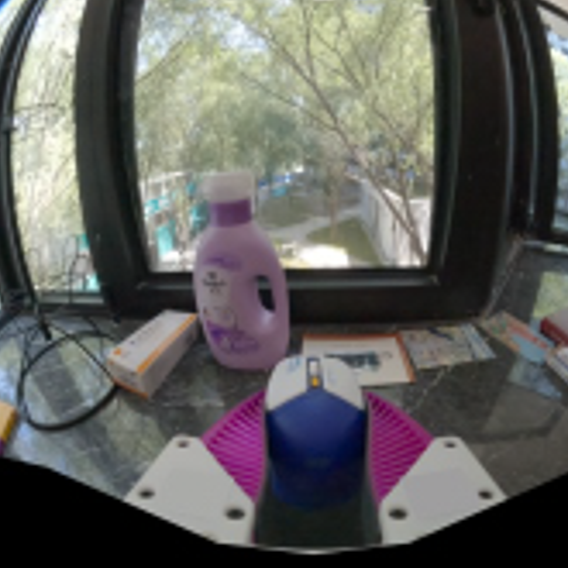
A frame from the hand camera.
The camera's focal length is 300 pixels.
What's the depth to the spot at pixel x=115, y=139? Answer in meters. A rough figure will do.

0.41 meters

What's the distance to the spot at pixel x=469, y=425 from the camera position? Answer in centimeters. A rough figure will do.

28 centimeters

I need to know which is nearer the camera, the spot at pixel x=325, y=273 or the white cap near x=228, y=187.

The white cap near x=228, y=187

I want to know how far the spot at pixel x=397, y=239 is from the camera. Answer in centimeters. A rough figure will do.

50 centimeters

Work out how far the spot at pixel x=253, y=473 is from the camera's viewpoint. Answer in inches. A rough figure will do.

3 inches

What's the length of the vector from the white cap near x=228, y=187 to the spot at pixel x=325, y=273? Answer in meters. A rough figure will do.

0.24 meters

